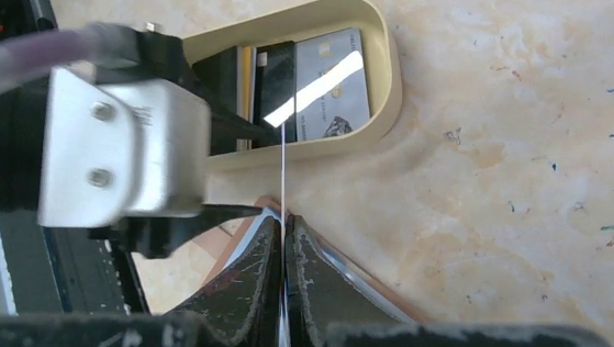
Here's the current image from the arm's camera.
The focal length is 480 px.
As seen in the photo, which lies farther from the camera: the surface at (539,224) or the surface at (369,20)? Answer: surface at (369,20)
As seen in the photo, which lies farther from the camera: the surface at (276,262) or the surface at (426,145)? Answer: surface at (426,145)
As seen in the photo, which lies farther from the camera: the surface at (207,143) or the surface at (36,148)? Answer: surface at (36,148)
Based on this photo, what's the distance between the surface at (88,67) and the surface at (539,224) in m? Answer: 0.255
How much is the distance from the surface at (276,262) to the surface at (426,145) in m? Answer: 0.230
